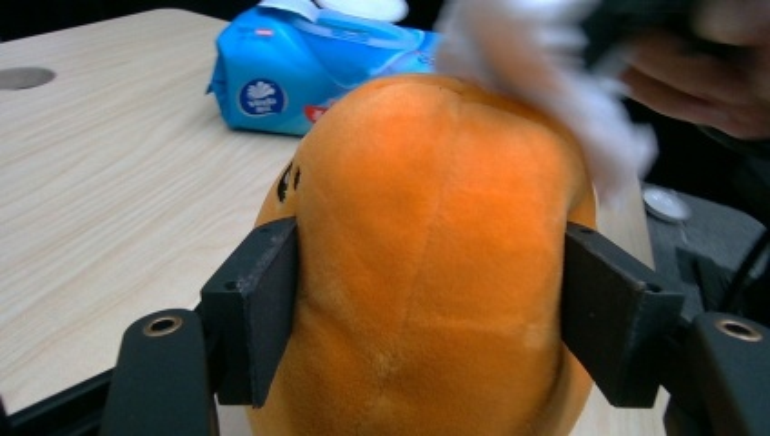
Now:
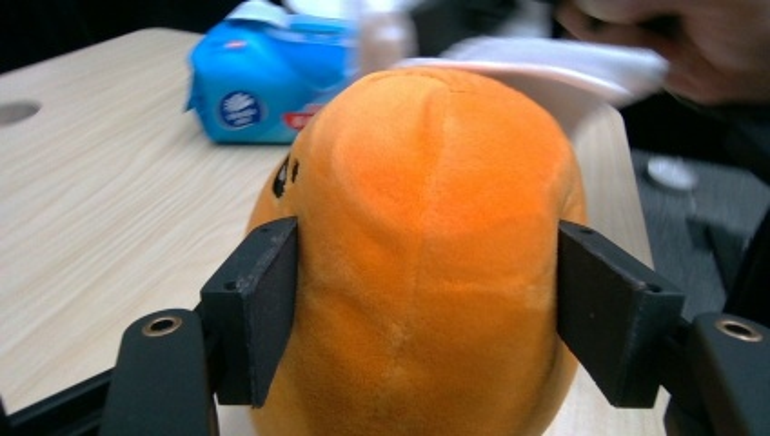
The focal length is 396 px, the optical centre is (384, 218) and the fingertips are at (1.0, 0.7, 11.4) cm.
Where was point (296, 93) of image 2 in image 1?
[320, 87]
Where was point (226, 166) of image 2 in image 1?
[242, 152]
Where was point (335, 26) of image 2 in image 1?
[360, 24]
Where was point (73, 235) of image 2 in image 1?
[83, 207]
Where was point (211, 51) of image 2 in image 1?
[238, 37]
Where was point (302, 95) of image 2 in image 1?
[325, 89]
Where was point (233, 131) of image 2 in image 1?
[252, 118]
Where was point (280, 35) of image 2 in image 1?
[308, 28]
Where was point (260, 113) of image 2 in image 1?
[282, 103]
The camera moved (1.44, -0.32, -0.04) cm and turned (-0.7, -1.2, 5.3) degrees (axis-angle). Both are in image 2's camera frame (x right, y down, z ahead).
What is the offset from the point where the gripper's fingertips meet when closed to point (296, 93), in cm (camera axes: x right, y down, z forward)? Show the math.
Same point in image 1: (320, 87)
Lens distortion: small
Corrected for the turn = (320, 87) rotated by (0.7, 1.2, -5.3) degrees = (316, 88)
Shift in x = 316 - 296 = 20 px
Pixels from centre = 316 - 384 = -68 px
Depth = (focal length * move right - pixels from centre * move ahead) / shift = (396 * 1.44 - (-68) * (-0.04)) / 20 = (570.24 - 2.72) / 20 = 567.52 / 20 = 28.4 cm
Right of the camera = (x - centre x) * depth / focal length = (296 - 384) * 28.4 / 396 = -6.3 cm
Down from the camera = (y - centre y) * depth / focal length = (93 - 218) * 28.4 / 396 = -9.0 cm
Offset = (right, down, depth) - fingertips = (-6.3, -9.0, 28.4) - (1.0, 0.7, 11.4) = (-7.3, -9.7, 17.0) cm
Between the fingers? no
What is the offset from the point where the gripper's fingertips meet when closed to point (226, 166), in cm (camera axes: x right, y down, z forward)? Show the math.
Same point in image 1: (242, 152)
Lens distortion: small
Corrected for the turn = (242, 152) rotated by (0.7, 1.2, -5.3) degrees = (245, 160)
Shift in x = 245 - 226 = 19 px
Pixels from centre = 245 - 384 = -139 px
Depth = (focal length * move right - pixels from centre * move ahead) / shift = (396 * 1.44 - (-139) * (-0.04)) / 19 = (570.24 - 5.56) / 19 = 564.68 / 19 = 29.7 cm
Right of the camera ≈ -12.0 cm
Down from the camera ≈ -3.9 cm
Offset = (right, down, depth) - fingertips = (-12.0, -3.9, 29.7) - (1.0, 0.7, 11.4) = (-13.0, -4.6, 18.3) cm
Between the fingers? no
